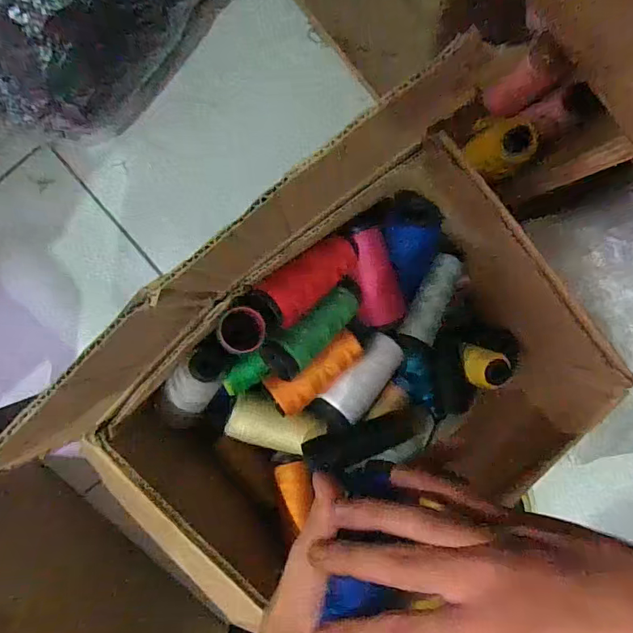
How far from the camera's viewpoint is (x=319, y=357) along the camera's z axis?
0.441m

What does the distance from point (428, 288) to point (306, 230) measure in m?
0.179

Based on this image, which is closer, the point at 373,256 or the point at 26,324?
the point at 373,256

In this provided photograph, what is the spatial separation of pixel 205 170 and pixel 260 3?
0.691ft

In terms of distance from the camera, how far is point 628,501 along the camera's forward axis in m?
0.656

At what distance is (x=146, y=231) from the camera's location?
62.9 cm

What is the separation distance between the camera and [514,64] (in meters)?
0.465

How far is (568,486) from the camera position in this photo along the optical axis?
67.4 centimetres

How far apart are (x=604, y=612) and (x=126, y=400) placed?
1.089 ft

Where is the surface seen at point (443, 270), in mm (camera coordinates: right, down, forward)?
(134, -48, 479)

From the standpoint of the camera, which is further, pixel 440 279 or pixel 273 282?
pixel 440 279

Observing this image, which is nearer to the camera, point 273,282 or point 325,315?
point 273,282

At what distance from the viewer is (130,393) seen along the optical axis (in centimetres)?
36.4

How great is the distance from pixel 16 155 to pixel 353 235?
1.737 feet

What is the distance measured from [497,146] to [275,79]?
0.305 metres

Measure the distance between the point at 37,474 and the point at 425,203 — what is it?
53.4 centimetres

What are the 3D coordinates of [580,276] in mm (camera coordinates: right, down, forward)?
(244, -37, 419)

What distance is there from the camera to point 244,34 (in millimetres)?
572

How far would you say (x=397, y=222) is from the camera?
0.460 m

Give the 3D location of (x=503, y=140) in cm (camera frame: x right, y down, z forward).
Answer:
(20.3, -18.9, 49.4)

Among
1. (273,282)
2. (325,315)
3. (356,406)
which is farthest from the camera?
(356,406)

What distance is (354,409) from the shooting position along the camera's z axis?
48.1cm

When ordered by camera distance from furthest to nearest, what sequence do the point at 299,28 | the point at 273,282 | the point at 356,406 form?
the point at 299,28 → the point at 356,406 → the point at 273,282
